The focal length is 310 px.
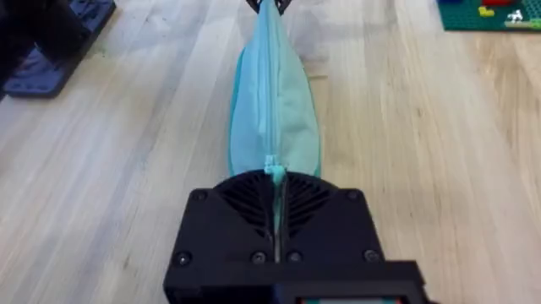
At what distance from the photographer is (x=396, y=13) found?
1.431 feet

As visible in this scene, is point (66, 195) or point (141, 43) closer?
point (66, 195)

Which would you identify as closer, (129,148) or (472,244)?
(472,244)

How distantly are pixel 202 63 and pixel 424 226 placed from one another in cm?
31.8

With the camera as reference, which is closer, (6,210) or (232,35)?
(6,210)

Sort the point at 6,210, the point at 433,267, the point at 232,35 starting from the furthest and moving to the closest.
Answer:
the point at 232,35 > the point at 6,210 > the point at 433,267

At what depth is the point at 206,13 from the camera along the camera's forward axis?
1.526ft

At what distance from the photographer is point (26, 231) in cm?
29.2

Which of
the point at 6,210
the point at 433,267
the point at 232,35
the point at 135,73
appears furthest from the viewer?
the point at 232,35

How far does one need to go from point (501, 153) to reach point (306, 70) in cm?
22.6

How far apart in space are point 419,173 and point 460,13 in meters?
0.268

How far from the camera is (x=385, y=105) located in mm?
347

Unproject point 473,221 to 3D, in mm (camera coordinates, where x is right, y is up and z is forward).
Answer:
(175, -65, 271)

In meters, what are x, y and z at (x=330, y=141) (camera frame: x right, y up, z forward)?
(0.060, 0.006, 0.326)

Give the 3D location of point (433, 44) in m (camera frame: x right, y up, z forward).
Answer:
(0.204, 0.133, 0.396)

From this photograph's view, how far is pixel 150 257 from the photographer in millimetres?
271

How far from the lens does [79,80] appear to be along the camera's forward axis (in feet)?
1.318

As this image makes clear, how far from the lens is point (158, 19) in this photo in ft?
1.525

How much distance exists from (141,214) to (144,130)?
102 mm

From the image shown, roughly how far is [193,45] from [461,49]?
348mm

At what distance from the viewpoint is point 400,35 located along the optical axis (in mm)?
411

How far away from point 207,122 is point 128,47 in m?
0.188

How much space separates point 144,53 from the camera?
0.424 m
